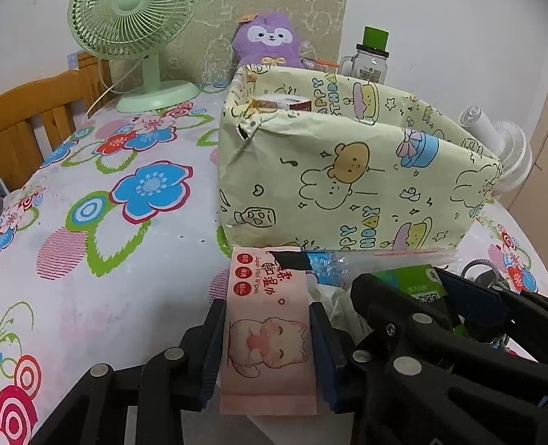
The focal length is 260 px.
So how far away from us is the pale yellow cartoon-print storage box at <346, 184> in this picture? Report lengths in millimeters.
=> ~130mm.
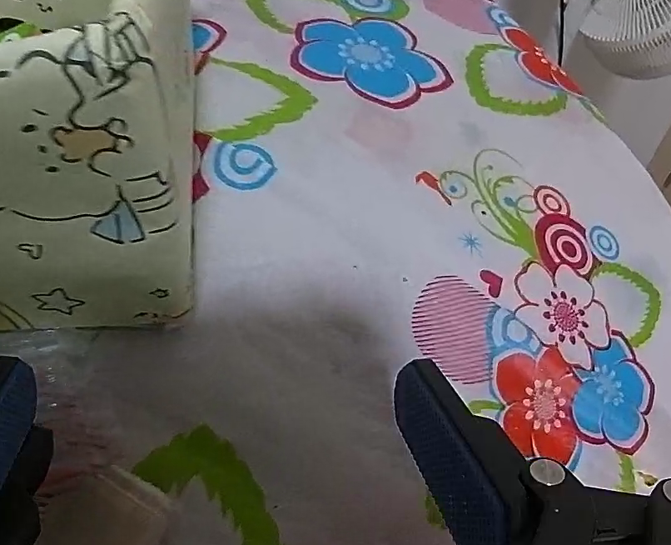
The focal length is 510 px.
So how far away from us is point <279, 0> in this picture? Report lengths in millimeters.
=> ~270mm.
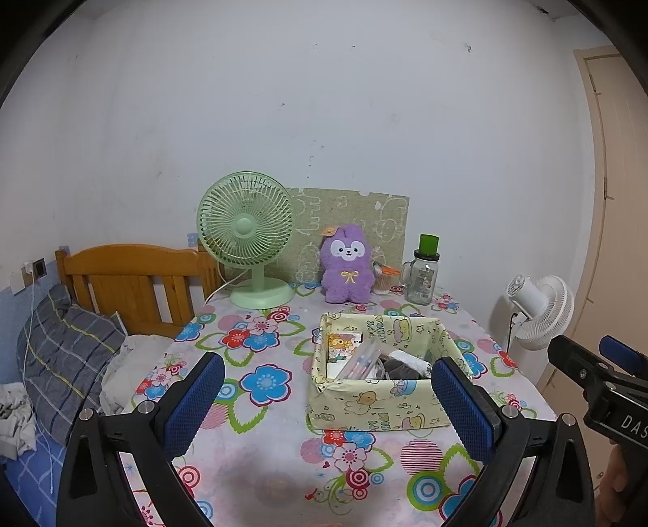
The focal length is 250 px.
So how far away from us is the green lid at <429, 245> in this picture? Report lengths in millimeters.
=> ~605mm.
